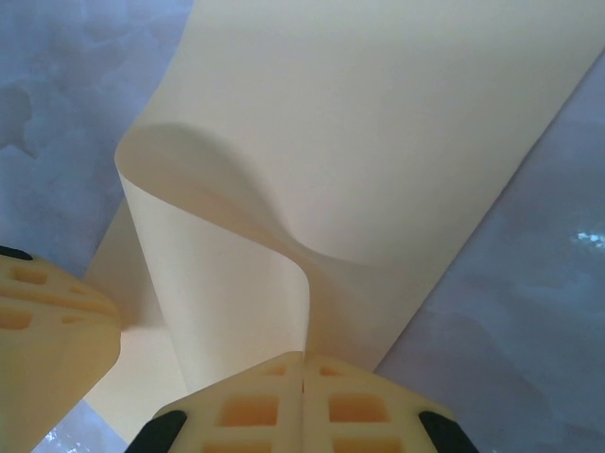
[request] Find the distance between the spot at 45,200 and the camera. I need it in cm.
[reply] about 13.9 cm
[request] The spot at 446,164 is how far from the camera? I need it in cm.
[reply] about 8.0 cm
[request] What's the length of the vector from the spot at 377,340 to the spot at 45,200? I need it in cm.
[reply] about 13.1 cm
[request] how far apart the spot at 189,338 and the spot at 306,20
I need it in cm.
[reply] about 9.4 cm
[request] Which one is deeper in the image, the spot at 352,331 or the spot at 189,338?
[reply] the spot at 189,338
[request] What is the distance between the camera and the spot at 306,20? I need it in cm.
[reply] about 8.9 cm
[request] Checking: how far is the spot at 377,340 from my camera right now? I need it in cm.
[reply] about 9.1 cm
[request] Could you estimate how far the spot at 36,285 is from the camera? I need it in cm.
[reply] about 10.2 cm
